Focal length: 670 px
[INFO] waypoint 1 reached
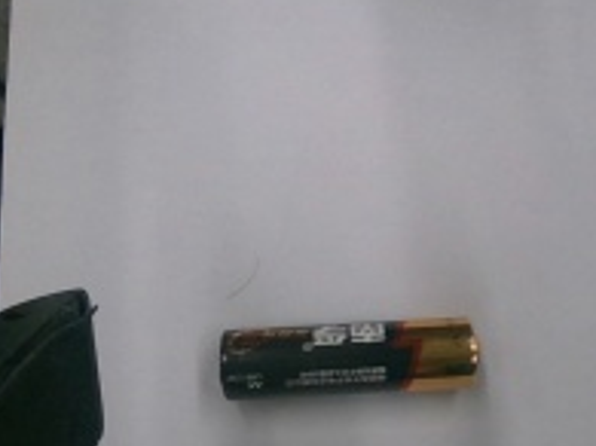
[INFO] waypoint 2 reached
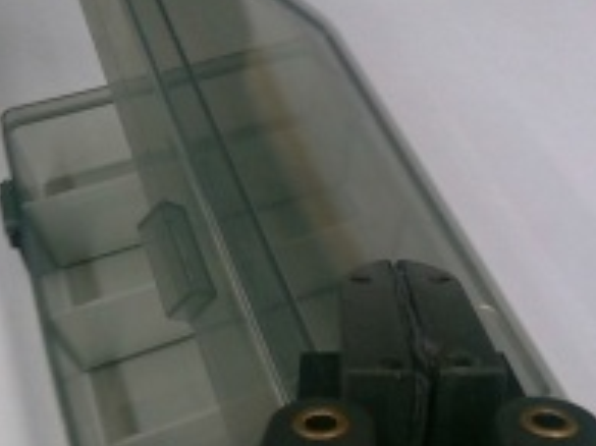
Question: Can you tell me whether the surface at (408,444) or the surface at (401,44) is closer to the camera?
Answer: The surface at (408,444).

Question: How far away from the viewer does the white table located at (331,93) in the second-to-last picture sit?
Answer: Around 0.157 metres.

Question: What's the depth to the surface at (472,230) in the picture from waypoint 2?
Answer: Somewhere near 0.285 metres.

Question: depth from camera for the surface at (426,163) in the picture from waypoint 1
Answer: Depth: 0.150 metres.

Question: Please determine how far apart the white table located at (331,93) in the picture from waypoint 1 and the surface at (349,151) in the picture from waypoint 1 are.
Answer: Around 0.015 metres.

